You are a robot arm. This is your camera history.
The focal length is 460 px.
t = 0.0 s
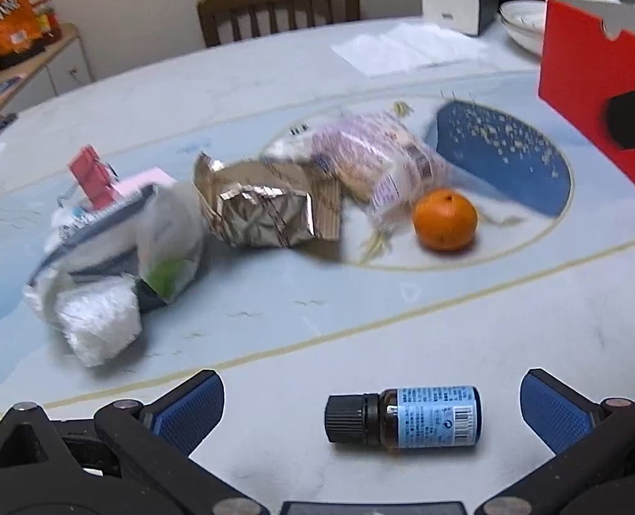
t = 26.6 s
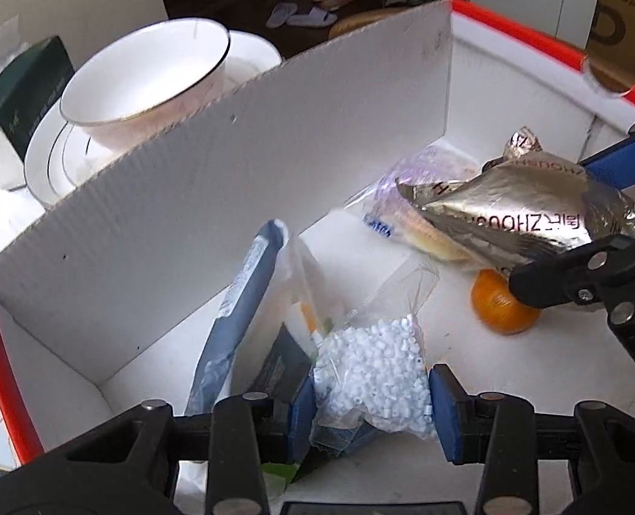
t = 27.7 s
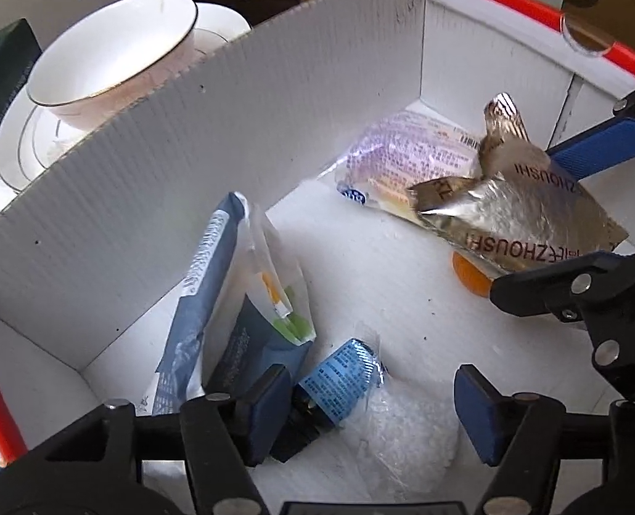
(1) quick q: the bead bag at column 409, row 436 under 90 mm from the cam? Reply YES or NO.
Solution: NO
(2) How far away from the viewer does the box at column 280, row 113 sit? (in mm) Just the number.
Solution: 224
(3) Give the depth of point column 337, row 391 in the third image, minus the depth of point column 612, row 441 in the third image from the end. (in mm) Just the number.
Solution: 113
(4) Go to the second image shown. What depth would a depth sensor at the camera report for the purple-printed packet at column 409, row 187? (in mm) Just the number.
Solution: 169
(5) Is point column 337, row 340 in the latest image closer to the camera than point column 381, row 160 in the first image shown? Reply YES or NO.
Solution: YES
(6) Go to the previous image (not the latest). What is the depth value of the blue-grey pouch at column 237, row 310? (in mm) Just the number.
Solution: 148
